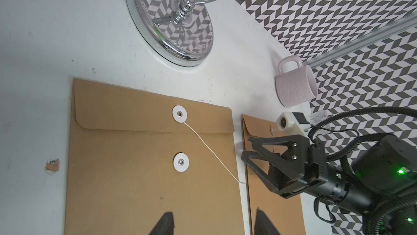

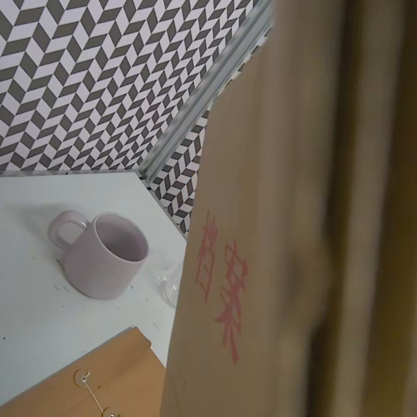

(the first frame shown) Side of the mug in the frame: right.
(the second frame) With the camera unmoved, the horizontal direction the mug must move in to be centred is right.
